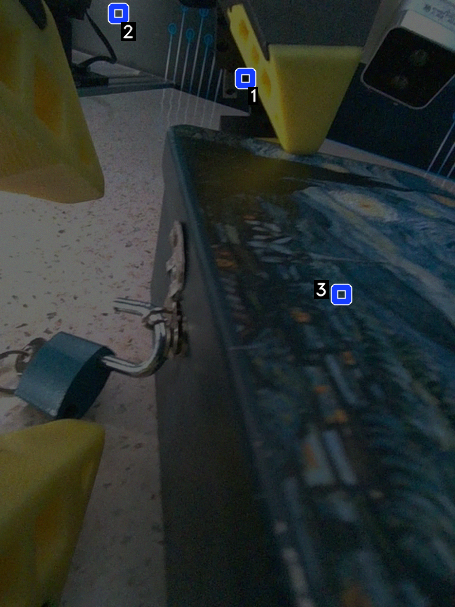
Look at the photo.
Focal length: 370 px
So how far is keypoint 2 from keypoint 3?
around 34.2 in
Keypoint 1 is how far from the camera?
around 9.0 in
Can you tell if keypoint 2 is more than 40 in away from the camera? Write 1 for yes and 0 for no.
0
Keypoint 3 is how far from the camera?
around 2.8 in
